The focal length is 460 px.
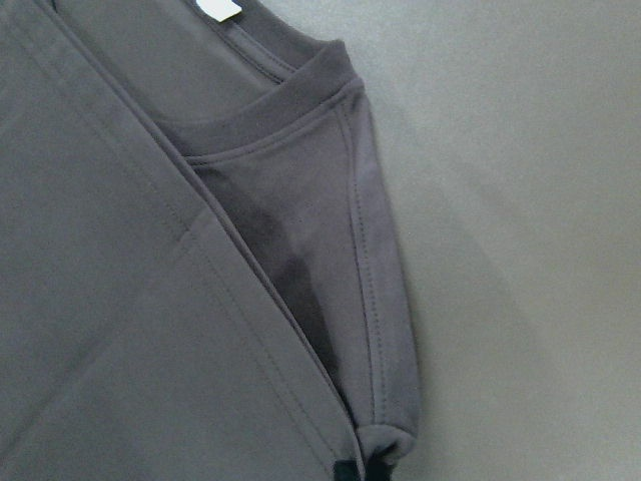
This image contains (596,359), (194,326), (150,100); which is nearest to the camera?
(596,359)

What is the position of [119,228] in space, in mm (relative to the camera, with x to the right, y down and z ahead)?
(-101, -5, 232)

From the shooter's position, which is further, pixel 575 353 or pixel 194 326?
pixel 194 326

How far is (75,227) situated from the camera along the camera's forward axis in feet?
0.787

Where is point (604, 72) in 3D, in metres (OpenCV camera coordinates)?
(0.113, -0.066, 0.184)

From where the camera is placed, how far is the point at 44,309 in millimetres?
243

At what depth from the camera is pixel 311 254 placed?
0.672 feet

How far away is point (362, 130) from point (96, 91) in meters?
0.144

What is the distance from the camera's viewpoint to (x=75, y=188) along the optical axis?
24.1 cm

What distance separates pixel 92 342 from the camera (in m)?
0.233

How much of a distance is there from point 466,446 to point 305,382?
69 mm

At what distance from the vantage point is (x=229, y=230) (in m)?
0.212

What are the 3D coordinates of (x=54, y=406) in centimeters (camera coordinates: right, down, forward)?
(-13.7, 8.6, 23.7)

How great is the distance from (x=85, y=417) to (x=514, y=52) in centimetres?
26.1

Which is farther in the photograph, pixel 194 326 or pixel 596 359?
pixel 194 326

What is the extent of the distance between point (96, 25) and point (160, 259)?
5.07 inches

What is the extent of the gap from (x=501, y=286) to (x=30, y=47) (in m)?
0.272

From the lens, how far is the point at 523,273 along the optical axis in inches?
7.26

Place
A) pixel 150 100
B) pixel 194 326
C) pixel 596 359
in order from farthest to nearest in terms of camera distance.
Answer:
pixel 150 100 > pixel 194 326 > pixel 596 359

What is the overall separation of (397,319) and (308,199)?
0.065 m

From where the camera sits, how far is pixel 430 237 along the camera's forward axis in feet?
0.629

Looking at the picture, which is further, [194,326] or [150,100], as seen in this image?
[150,100]

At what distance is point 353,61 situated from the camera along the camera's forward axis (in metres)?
0.201
